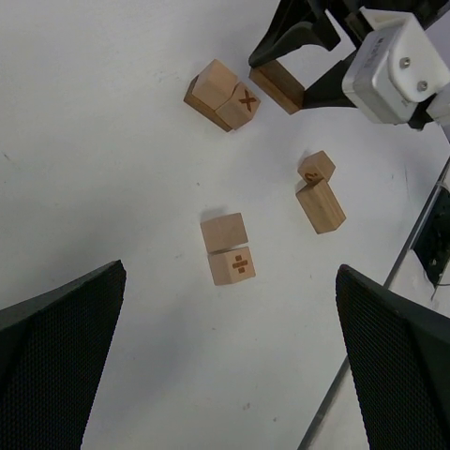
the block at pixel (223, 233) side-to-side offset from the fingertips (millimeters):
left by 13
gripper lateral delta to the plain cube at pixel (317, 168) (millimeters):
right by 93
range to the plain cube at pixel (317, 168) (millimeters):
445
jaw tips to the block at pixel (223, 233) forward along the gripper's pointing direction (millimeters):
133
